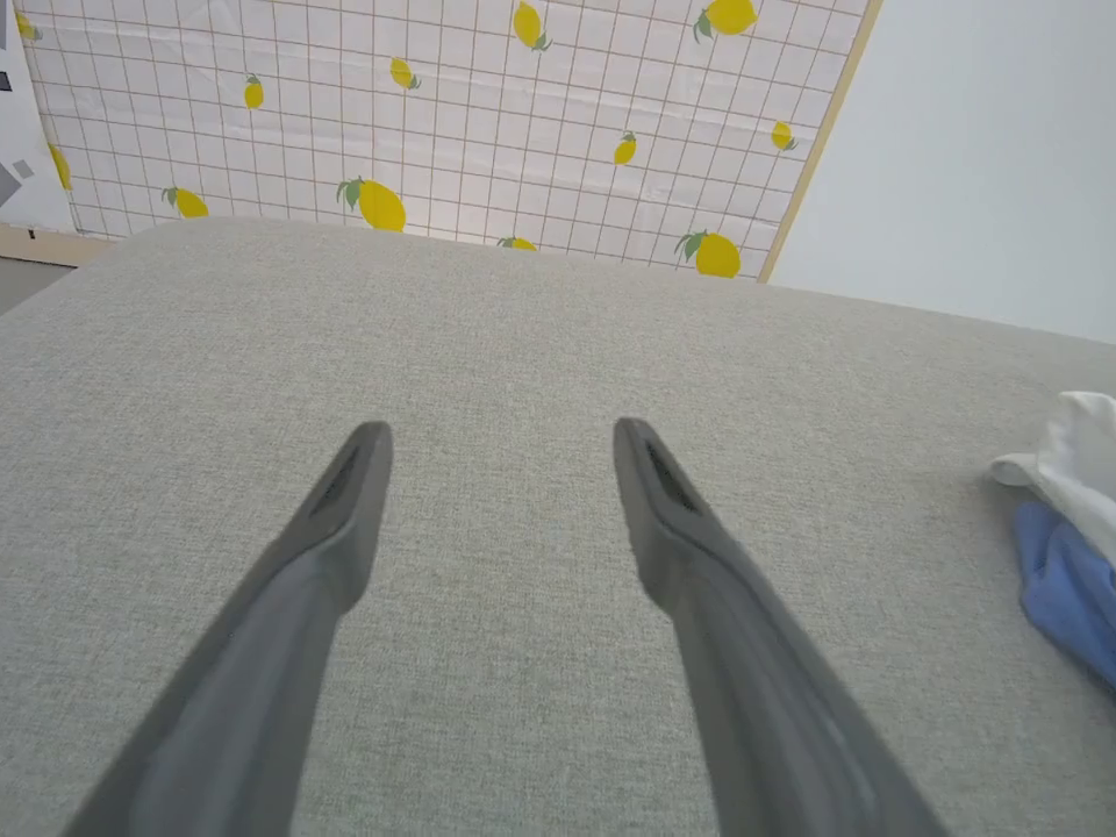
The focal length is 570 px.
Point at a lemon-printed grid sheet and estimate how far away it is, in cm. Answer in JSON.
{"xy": [582, 129], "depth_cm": 89.9}
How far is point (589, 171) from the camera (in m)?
0.935
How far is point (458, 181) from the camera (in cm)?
96.1
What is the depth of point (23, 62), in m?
0.880
